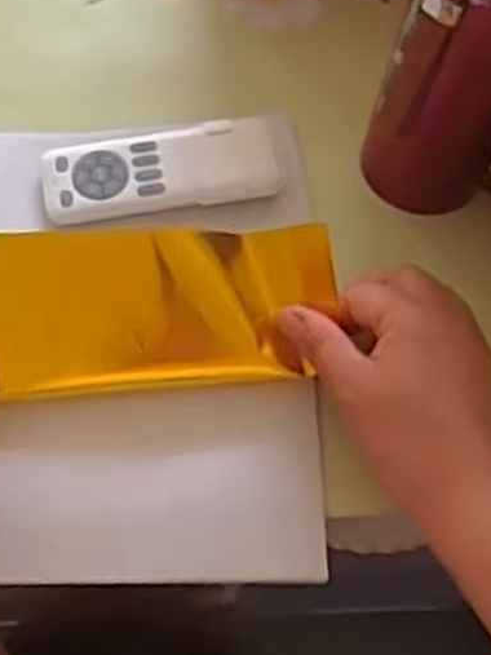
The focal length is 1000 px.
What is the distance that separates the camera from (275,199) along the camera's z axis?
0.538 meters

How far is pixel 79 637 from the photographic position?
75.8cm

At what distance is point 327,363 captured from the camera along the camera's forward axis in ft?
1.498

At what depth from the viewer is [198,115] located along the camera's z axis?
0.583m

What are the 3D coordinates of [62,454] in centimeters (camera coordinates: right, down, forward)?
(-8.3, 5.7, 44.7)

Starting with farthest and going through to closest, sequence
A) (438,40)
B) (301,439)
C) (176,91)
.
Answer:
(176,91)
(301,439)
(438,40)

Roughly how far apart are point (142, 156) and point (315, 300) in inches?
5.13

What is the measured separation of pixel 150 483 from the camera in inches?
17.59

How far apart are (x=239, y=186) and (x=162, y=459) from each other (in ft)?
0.534

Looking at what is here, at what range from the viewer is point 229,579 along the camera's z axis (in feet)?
1.452

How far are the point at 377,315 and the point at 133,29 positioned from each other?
0.258m

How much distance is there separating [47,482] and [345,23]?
0.341m

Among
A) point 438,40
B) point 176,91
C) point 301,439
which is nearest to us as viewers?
point 438,40

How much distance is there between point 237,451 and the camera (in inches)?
18.06

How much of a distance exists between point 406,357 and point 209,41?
260 millimetres

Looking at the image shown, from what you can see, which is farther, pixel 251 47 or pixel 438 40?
pixel 251 47

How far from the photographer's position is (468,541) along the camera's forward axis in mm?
405

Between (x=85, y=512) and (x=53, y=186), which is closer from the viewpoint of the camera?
(x=85, y=512)

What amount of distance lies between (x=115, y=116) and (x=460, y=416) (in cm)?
27.9

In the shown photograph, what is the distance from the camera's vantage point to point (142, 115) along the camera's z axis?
0.581 m

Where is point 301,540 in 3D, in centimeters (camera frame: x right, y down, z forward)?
(2.5, 9.6, 45.6)

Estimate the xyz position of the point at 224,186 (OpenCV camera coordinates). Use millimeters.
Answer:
(-12, -76, 532)
